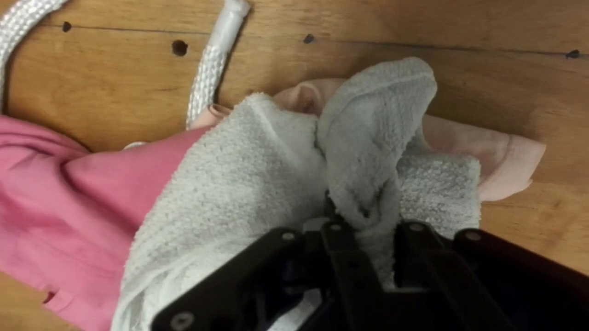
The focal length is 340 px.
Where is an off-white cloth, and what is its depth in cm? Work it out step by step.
Position in the image: (258, 170)
Endpoints: (144, 221), (474, 159)
Size in pixels = √((474 - 144)² + (221 - 159)²) = 336 px
Actual size ≈ 14.7 cm
Depth = focal length × actual size / size in pixels = 340 × 14.7 / 336 = 14.9 cm
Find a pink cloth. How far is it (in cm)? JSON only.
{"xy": [78, 196], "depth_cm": 17.9}
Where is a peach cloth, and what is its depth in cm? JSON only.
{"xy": [508, 153], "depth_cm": 19.1}
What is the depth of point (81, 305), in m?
0.244
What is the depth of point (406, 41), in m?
0.188
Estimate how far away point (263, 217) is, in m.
0.139
